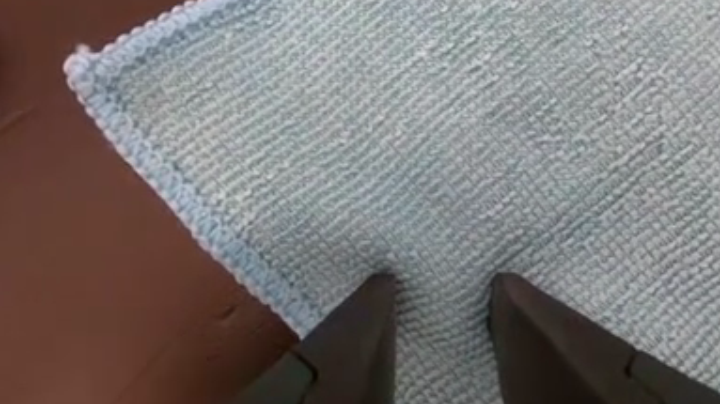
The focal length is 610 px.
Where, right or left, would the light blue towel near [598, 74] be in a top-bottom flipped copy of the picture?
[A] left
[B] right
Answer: B
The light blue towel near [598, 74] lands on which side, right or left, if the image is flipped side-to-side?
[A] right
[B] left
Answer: B
